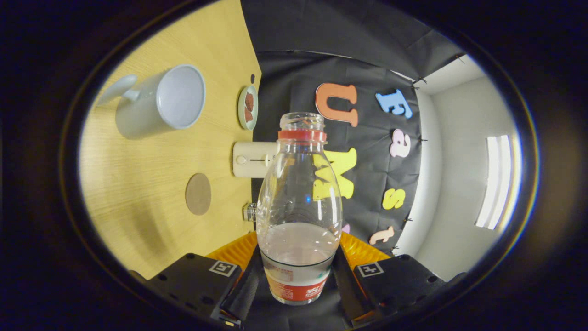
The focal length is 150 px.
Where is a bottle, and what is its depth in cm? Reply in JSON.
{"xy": [299, 217], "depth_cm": 8.0}
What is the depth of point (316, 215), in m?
0.081
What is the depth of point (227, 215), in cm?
38.6
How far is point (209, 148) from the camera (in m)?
0.302
